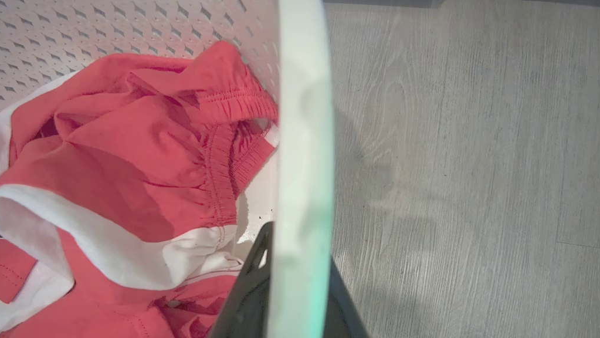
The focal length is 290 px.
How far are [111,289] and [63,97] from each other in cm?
12.1

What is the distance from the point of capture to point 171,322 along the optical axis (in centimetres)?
15.3

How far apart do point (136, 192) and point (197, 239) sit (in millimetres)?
43

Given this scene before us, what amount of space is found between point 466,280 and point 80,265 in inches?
18.47

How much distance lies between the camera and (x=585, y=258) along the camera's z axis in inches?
16.05

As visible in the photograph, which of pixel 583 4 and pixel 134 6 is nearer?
pixel 134 6

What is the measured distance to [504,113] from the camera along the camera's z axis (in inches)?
17.71

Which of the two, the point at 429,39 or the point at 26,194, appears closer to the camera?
the point at 26,194

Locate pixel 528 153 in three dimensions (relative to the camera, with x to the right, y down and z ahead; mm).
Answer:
(340, -23, 437)

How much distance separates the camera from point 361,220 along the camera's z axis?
1.445 feet

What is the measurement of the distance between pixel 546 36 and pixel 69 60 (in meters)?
0.620

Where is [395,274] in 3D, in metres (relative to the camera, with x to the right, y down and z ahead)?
(0.140, 0.157, 0.425)

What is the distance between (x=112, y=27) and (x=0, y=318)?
194mm

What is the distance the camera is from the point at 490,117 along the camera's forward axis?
0.451 m

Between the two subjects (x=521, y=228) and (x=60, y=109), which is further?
(x=521, y=228)

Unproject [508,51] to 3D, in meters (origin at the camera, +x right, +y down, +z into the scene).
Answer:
(0.324, -0.182, 0.462)

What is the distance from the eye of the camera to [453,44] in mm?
470

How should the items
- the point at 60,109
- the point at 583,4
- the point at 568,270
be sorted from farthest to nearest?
the point at 583,4 → the point at 568,270 → the point at 60,109

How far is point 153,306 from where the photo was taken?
150mm

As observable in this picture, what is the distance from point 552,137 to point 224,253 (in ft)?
1.663

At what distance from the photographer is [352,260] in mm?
431

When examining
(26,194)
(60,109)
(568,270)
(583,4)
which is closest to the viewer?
(26,194)

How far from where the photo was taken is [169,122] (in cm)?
16.3
